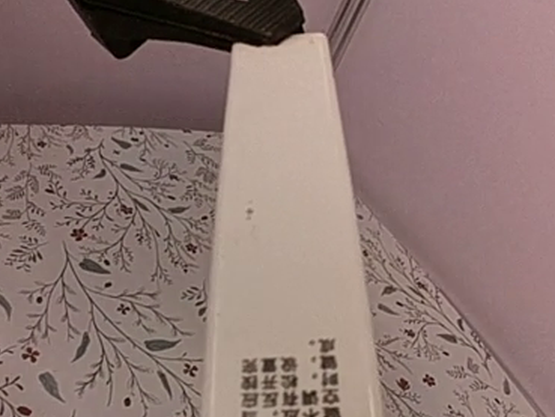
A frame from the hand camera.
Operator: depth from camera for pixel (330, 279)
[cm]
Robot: 8.9 cm, roughly.
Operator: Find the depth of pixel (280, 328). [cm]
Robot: Its depth is about 8.3 cm.
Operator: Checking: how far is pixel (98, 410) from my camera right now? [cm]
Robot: 36.4 cm or so.
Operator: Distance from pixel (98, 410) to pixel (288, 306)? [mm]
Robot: It comes to 342 mm.
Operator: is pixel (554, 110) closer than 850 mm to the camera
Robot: yes
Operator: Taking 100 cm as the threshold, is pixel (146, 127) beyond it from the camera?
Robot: no
